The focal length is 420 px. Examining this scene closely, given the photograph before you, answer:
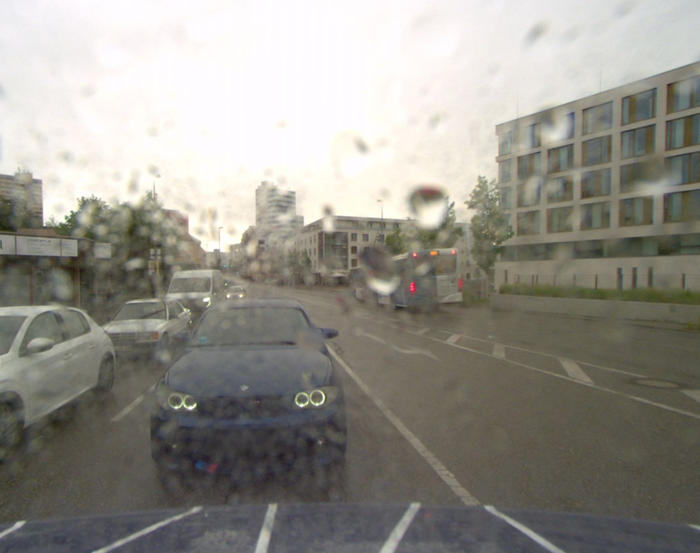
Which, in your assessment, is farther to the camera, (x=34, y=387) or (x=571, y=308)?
(x=571, y=308)

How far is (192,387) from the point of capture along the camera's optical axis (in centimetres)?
345

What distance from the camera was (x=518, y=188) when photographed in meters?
54.2

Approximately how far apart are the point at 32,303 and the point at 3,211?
48164mm

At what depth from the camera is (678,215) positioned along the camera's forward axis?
146 feet

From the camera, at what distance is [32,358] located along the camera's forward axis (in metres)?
3.92

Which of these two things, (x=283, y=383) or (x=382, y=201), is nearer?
(x=283, y=383)

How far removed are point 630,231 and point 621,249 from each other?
2.00 metres

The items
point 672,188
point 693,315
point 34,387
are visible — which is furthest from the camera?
point 672,188

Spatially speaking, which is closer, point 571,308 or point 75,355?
point 75,355

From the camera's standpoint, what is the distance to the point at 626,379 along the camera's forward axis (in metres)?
7.96

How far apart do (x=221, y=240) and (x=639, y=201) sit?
4967 centimetres

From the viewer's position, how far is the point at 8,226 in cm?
5072

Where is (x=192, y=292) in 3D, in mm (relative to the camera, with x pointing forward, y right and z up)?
(16955, -6813, -653)

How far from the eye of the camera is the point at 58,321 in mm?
5023

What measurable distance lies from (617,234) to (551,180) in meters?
8.97

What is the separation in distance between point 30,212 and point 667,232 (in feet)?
286

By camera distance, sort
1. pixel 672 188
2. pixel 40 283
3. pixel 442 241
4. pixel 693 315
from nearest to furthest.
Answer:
pixel 693 315 < pixel 40 283 < pixel 442 241 < pixel 672 188

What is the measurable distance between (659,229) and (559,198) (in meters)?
9.37

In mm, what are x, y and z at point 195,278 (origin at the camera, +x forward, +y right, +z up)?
(17565, -6927, -72)

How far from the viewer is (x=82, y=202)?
40.8 metres

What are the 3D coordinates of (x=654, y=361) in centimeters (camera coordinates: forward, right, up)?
(984, 600, -175)

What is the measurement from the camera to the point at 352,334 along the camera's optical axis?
1409 cm
